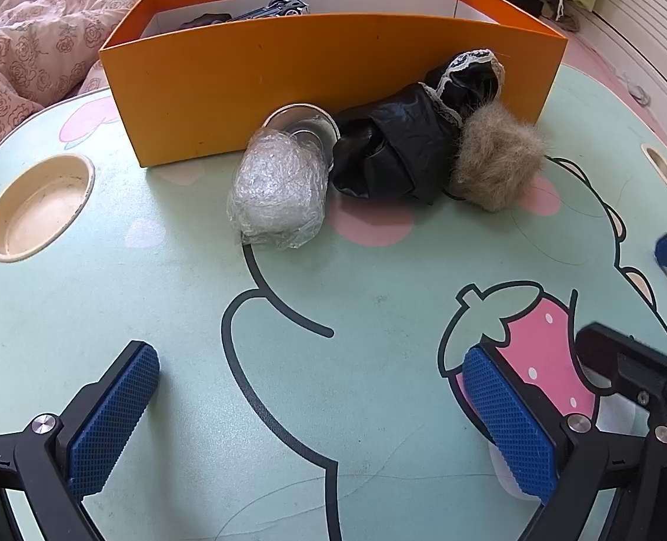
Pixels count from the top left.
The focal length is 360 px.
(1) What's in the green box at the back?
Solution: The box at the back is orange, not green, and some dark and metallic items show inside it.
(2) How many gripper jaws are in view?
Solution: Two gripper jaws are in view.
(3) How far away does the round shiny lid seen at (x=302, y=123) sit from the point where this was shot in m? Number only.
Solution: 0.145
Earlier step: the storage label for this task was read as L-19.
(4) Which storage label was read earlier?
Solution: L-19
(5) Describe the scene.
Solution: A gripper reaches over a pale green table printed with cartoon shapes, including a strawberry. An orange box stands at the back, with a clear plastic-wrapped item, a black bundle with lace trim and a brown furry ball in front of it. Pink patterned bedding shows at the upper left.
